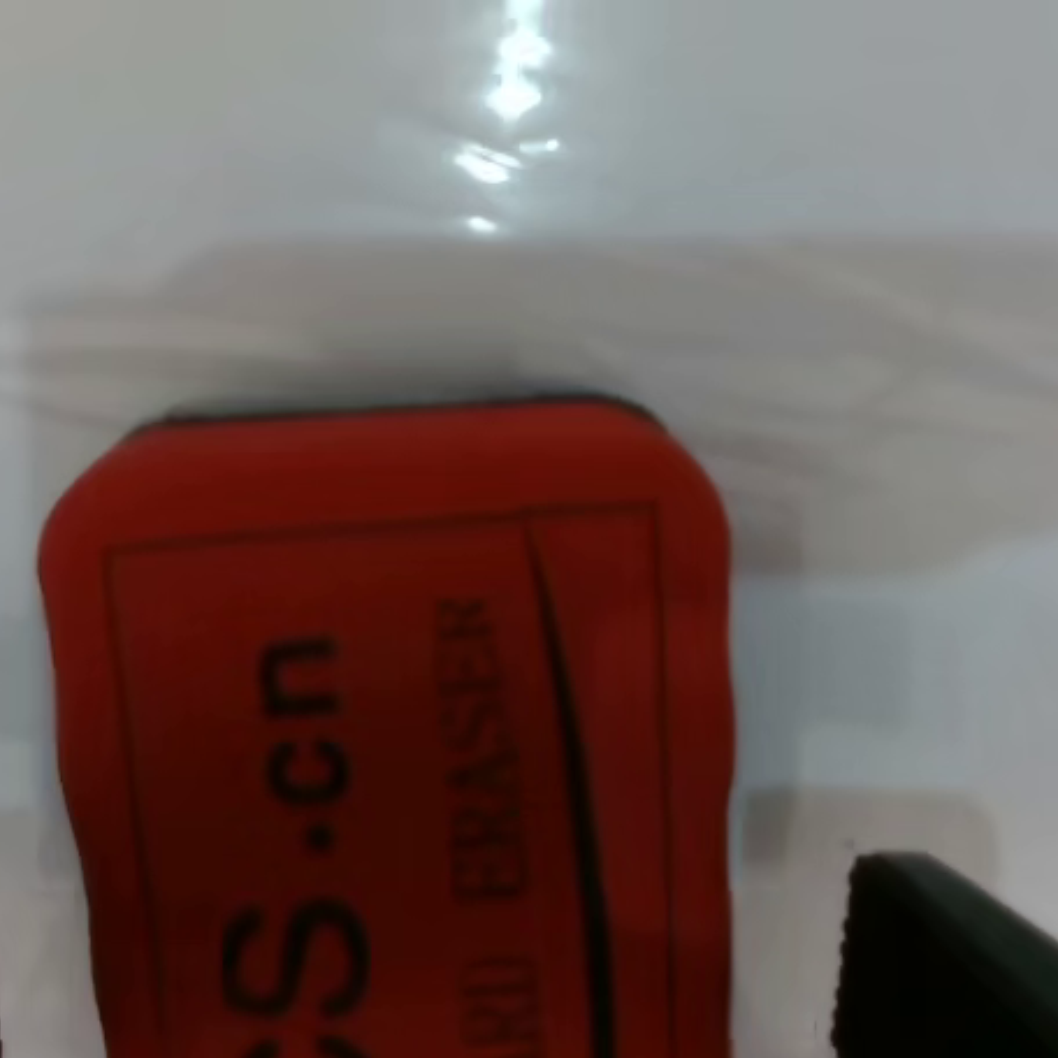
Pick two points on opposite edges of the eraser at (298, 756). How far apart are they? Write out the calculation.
Real size ≈ 5.7 cm
Endpoints: (59, 756), (732, 756)
Apparent size = 732 - 59 = 673 px
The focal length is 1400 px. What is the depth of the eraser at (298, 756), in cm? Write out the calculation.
Distance = focal length · real size / apparent size = 1400 · 5.7 / 673 = 11.9 cm
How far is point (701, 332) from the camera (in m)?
0.132
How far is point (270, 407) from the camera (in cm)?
13.5
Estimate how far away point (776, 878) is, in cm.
14.8
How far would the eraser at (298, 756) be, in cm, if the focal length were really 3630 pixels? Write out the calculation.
Distance = focal length · real size / apparent size = 3630 · 5.7 / 673 = 30.7 cm
